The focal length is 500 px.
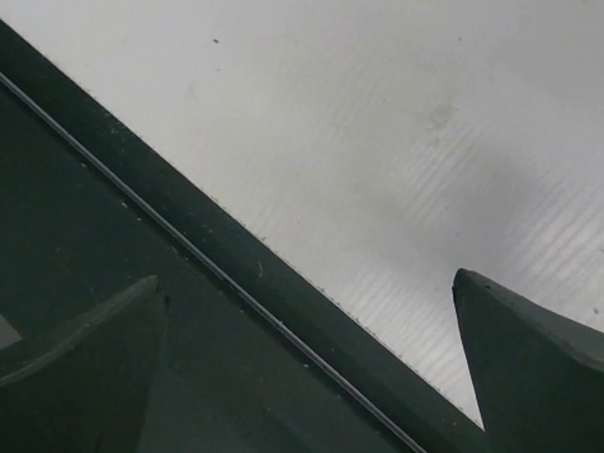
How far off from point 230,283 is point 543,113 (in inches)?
7.59

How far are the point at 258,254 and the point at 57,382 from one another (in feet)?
0.663

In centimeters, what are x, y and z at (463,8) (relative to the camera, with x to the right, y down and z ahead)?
(8.0, -10.7, 24.0)

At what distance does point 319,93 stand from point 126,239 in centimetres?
15.0

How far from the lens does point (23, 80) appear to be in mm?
339

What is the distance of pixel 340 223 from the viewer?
267mm

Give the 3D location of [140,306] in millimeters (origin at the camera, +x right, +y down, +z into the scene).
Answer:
(-41, 21, 128)

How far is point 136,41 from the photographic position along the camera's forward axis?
11.92 inches

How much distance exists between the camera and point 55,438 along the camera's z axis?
87 mm

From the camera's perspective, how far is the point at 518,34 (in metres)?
0.232

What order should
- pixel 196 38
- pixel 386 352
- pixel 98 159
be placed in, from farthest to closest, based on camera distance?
pixel 98 159 > pixel 196 38 > pixel 386 352

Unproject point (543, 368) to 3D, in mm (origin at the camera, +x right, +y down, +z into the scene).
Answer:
(46, 27, 92)

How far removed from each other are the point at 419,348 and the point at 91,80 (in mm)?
256

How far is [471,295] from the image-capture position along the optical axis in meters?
0.133

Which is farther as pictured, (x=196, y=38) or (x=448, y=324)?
(x=196, y=38)

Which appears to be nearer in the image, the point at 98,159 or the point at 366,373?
the point at 366,373

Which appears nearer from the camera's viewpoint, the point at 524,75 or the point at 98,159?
the point at 524,75

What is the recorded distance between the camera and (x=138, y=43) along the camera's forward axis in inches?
11.90

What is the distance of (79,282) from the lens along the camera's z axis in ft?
1.062

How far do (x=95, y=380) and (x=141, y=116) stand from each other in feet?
0.762

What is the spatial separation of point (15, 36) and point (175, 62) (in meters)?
0.130

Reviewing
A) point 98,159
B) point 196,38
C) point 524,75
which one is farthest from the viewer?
point 98,159

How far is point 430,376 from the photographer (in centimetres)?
25.7
